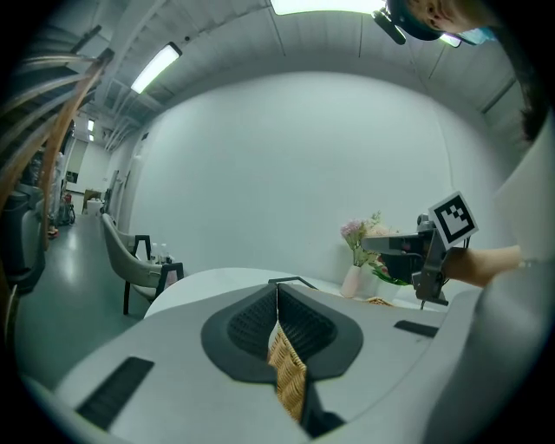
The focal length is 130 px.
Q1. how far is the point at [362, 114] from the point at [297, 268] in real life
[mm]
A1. around 962 mm

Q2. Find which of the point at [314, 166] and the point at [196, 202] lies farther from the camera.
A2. the point at [196, 202]

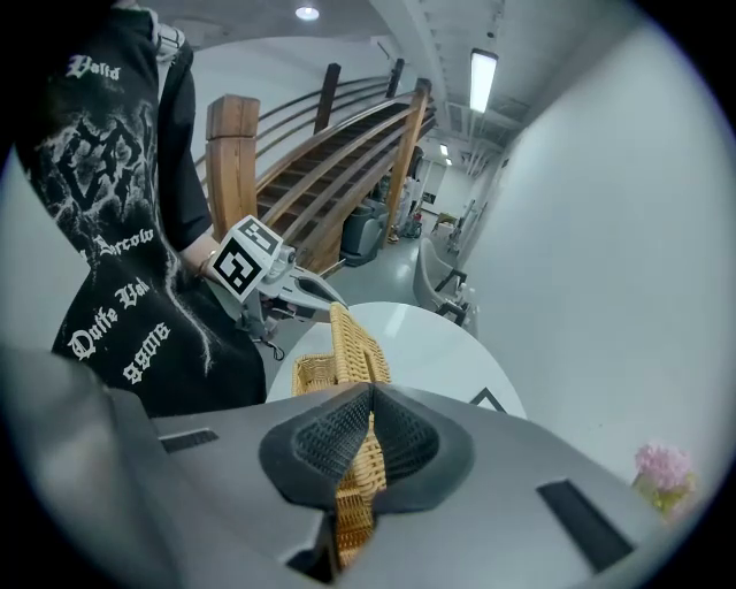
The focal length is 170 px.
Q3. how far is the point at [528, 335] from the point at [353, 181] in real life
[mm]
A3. around 1802 mm

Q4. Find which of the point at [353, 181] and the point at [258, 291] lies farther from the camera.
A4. the point at [353, 181]

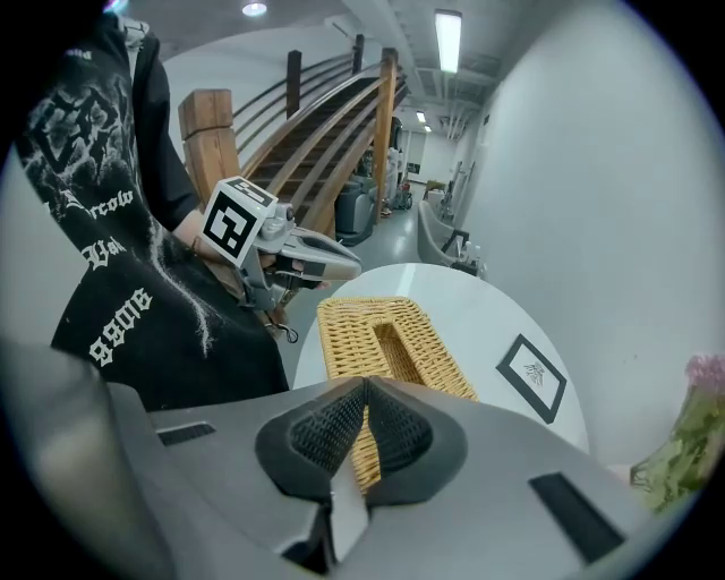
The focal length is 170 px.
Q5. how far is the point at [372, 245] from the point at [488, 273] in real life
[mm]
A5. around 1384 mm

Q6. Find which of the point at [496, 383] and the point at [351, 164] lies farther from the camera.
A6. the point at [351, 164]

